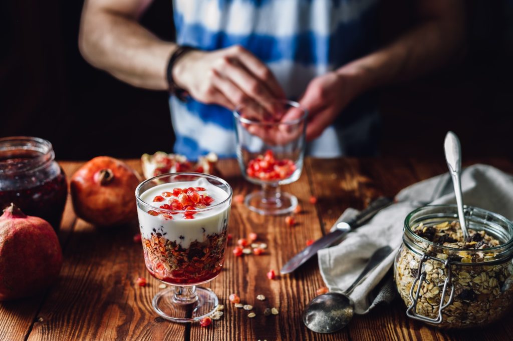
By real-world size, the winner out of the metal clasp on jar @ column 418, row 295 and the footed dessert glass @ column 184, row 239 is the footed dessert glass.
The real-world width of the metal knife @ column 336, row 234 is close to 0.7 inches.
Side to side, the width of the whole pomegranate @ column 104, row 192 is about 3.0 inches.
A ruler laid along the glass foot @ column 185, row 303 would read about 2.4 inches.
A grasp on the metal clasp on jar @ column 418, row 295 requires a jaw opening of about 1.4 inches.
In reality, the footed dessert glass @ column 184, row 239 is 2.9 inches wide.
